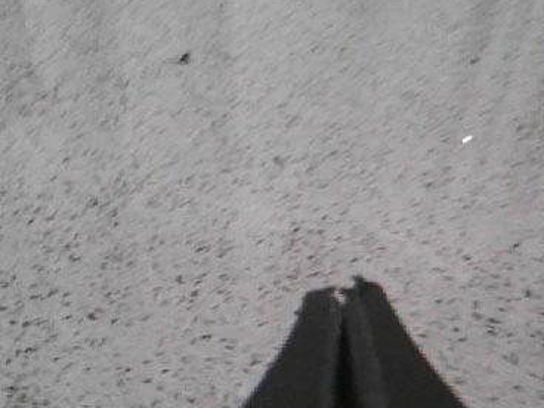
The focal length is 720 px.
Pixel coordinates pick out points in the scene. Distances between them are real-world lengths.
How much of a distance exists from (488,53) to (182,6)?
161 mm

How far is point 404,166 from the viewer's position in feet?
0.86

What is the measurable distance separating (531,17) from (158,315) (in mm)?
271

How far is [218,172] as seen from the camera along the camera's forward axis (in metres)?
0.26

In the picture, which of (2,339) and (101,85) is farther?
(101,85)

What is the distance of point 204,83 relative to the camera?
0.31 metres

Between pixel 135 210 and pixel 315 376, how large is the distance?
0.17 metres

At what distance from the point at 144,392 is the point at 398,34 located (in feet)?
0.76

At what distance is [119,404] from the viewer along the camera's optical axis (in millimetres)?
187

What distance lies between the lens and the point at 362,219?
0.24 metres

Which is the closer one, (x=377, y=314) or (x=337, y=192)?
(x=377, y=314)

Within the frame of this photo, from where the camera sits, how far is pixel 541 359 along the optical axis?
0.19 m

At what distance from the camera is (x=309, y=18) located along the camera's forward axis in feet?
1.22

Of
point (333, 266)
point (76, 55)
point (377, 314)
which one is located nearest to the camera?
point (377, 314)

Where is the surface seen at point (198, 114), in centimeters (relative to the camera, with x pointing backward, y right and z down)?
(-29.3, -2.9, -3.6)

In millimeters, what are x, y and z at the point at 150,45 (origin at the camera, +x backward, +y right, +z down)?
(-345, -57, -75)

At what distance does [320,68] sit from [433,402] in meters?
0.26

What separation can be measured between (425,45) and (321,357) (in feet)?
0.92

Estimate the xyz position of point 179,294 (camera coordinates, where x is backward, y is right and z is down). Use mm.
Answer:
(-214, -26, 26)

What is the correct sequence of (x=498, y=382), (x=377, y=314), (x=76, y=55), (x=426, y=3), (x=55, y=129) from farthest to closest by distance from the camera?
(x=426, y=3) → (x=76, y=55) → (x=55, y=129) → (x=498, y=382) → (x=377, y=314)

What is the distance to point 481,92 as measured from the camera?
30.7 cm

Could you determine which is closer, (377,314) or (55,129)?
(377,314)

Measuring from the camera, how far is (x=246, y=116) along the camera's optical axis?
0.29 meters
